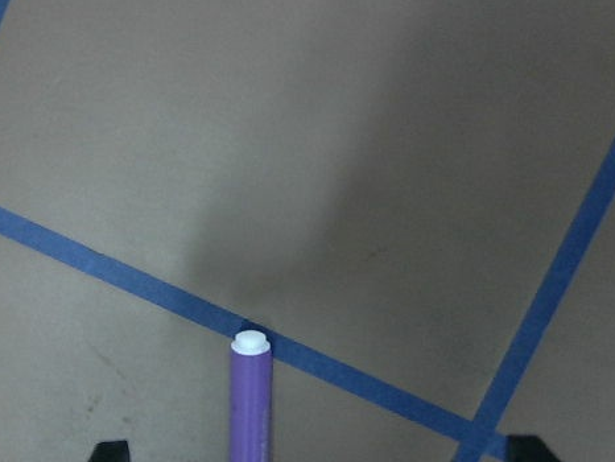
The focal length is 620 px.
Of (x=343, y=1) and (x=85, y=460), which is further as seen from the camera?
(x=85, y=460)

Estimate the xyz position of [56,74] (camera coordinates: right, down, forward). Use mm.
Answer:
(-97, -61, 234)

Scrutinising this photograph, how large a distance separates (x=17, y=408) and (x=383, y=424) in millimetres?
155

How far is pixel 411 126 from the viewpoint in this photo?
24.0 cm

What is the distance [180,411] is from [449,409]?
0.368 feet

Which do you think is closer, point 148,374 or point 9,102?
point 9,102

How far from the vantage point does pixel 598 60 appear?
23.9 centimetres

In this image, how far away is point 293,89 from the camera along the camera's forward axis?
23.7 centimetres

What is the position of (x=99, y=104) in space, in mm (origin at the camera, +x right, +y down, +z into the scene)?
(-81, -49, 237)

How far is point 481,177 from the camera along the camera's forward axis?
244 mm

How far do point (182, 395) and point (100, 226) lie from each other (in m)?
0.078

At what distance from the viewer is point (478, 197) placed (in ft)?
0.805

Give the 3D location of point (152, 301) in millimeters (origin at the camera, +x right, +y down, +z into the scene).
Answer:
(-63, 29, 250)

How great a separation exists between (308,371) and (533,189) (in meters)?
0.115

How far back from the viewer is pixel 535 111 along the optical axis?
9.47 inches

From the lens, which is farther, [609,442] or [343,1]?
[609,442]

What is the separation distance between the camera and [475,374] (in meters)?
0.257

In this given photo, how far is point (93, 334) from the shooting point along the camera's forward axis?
0.827 ft

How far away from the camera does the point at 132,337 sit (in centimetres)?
25.3

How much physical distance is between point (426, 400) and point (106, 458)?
0.161m
